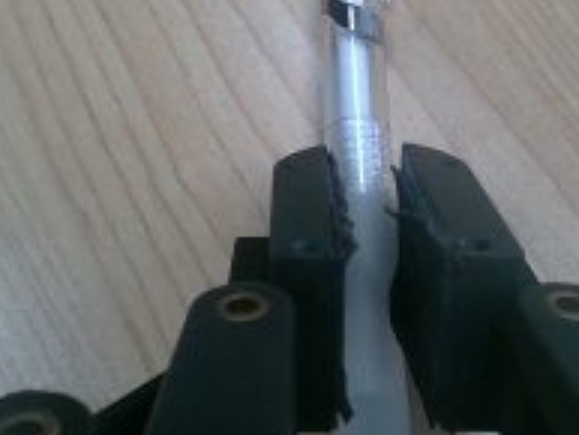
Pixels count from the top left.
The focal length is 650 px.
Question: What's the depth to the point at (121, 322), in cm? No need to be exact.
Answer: 11cm.

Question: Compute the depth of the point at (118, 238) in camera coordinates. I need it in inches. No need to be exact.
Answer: 5in.

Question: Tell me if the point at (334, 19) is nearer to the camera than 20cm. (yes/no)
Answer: Yes.

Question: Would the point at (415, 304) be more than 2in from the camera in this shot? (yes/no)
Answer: Yes.

